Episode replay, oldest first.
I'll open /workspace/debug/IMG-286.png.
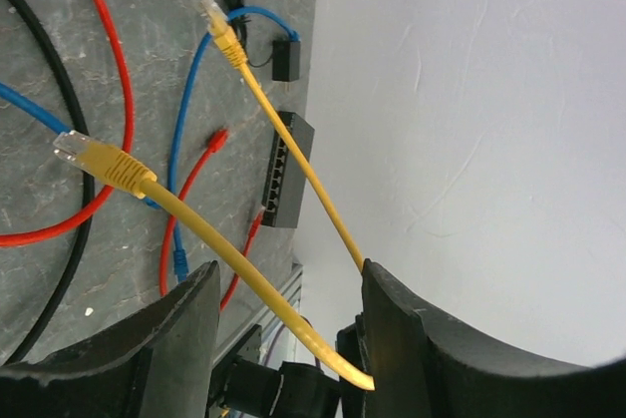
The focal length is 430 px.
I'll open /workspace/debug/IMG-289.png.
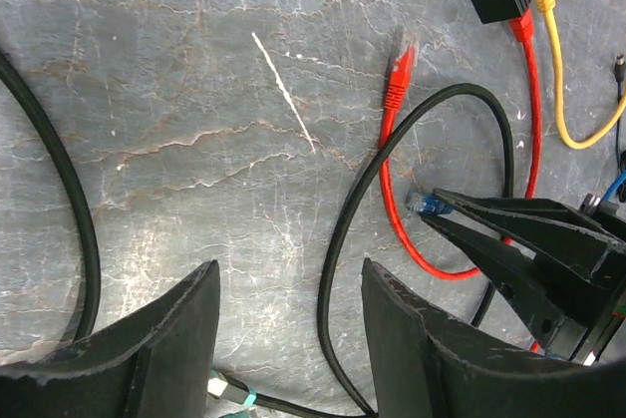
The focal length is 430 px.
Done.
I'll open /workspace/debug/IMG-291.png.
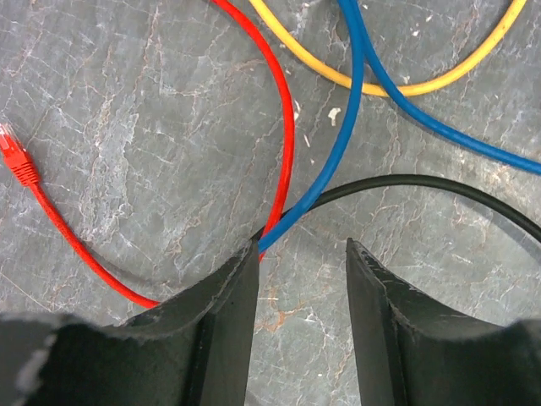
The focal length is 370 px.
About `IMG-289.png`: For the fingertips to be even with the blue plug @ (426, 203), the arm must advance 11.4 centimeters.
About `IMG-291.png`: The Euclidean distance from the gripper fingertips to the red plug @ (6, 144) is 24.1 centimeters.
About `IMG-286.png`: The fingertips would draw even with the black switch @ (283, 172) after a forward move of 34.3 centimeters.
